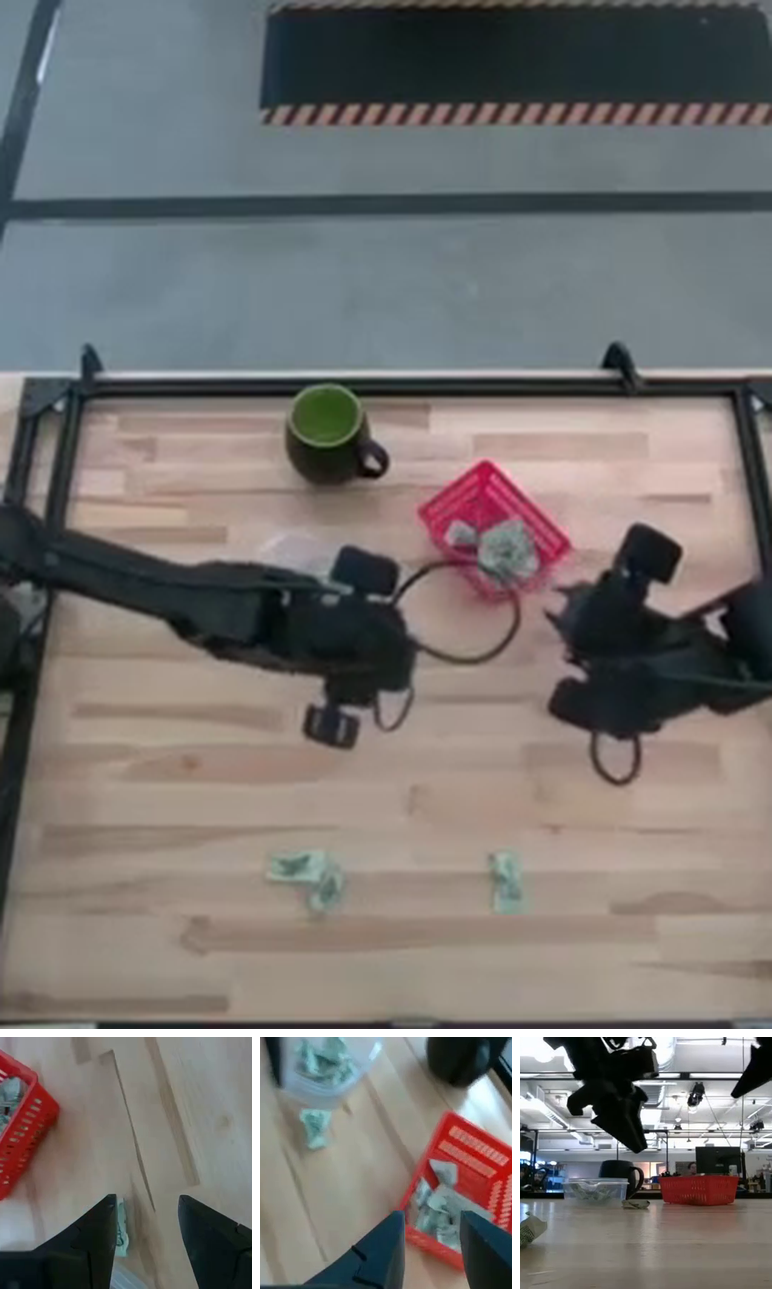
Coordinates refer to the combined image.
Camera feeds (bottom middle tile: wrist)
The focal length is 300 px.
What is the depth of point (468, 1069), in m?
0.391
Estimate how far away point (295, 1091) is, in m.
0.337
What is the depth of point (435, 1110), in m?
0.406
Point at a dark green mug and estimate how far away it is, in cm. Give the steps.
Location: (467, 1045)
Opposite edges: (426, 1050), (503, 1050)
Span in pixels = 503 - 426 = 77 px
Actual span ≈ 10.4 cm
Depth = focal length × actual span / span in pixels = 300 × 10.4 / 77 = 40.5 cm
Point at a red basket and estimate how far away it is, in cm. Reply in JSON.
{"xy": [440, 1209], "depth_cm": 31.1}
